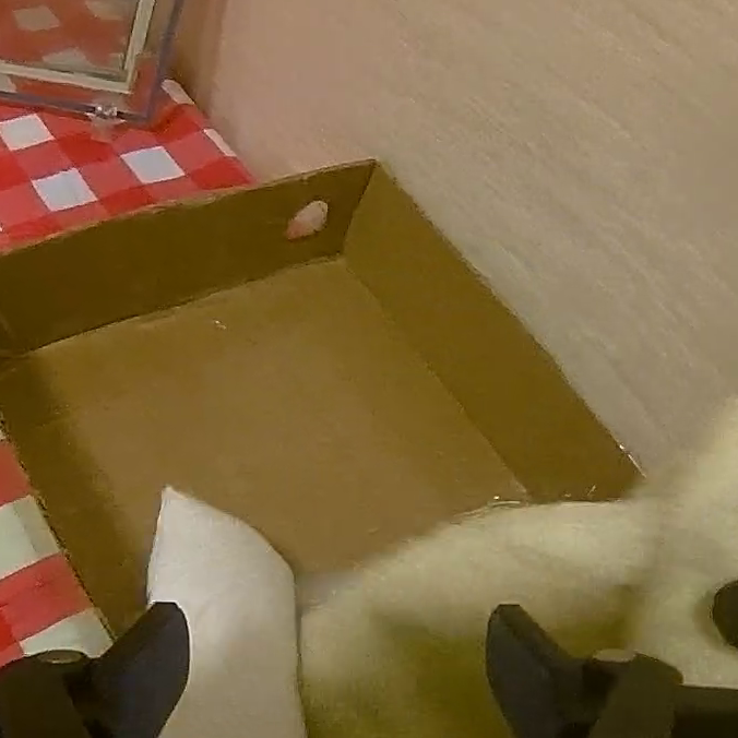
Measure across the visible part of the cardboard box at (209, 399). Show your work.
True size ≈ 21.9 cm
Endpoints: (16, 452), (514, 317)
Apparent size = √((514 − 16)² + (452 − 317)²) = 516 px
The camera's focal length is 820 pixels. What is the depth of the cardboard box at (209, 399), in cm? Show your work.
Distance from the camera = focal length × true size / apparent size = 820 × 21.9 / 516 = 34.8 cm
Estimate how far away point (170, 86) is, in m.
0.472
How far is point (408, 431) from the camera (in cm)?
37.4
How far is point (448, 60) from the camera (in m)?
0.328
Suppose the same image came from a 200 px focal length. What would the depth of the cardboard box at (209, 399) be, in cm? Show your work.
Distance from the camera = focal length × true size / apparent size = 200 × 21.9 / 516 = 8.5 cm
